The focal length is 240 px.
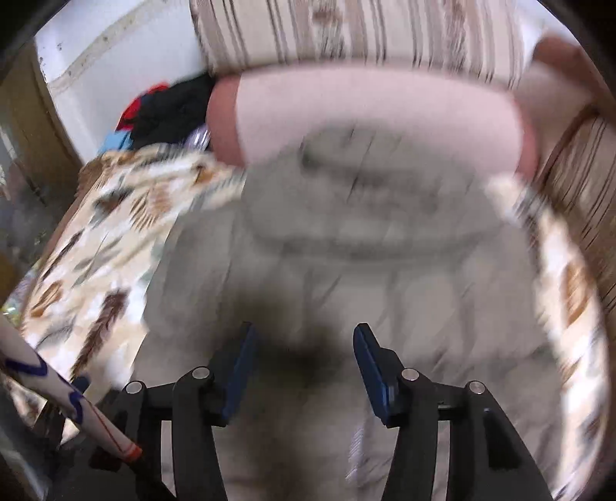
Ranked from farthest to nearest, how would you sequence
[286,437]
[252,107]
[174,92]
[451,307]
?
[174,92] → [252,107] → [451,307] → [286,437]

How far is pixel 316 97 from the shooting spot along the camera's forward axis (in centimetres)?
36.3

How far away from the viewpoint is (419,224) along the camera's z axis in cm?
17.9

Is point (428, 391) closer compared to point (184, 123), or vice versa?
point (428, 391)

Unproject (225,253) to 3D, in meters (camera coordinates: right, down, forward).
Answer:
(-0.072, -0.011, 0.209)

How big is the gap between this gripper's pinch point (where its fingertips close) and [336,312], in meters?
0.064

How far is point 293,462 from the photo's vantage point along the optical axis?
142 millimetres

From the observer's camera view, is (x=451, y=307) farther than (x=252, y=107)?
No

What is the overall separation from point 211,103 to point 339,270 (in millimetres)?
493

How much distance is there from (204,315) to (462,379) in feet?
0.815

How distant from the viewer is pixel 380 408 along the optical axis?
0.069 metres

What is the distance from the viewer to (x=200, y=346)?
8.13 inches

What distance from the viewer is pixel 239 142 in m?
0.429

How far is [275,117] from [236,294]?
365 millimetres

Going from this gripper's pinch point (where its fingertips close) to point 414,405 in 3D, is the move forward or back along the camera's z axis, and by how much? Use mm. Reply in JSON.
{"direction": "back", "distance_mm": 71}

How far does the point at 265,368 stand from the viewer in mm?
194

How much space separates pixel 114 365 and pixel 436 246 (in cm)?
39.9

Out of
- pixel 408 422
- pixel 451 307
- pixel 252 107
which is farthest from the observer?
pixel 252 107

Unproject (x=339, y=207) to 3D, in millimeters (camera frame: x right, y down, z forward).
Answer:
(30, -50, 198)

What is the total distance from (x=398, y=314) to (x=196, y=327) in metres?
0.184

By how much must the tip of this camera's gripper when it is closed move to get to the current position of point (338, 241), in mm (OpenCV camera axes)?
(26, -56, 61)

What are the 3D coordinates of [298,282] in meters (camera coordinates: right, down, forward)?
(-0.005, 0.014, 0.200)

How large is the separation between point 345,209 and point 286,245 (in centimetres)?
5.9

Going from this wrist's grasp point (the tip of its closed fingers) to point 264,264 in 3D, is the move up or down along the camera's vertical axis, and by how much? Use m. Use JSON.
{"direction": "up", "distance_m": 0.037}

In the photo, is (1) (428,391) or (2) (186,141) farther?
(2) (186,141)

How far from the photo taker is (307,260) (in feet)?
0.662

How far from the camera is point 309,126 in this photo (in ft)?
1.288
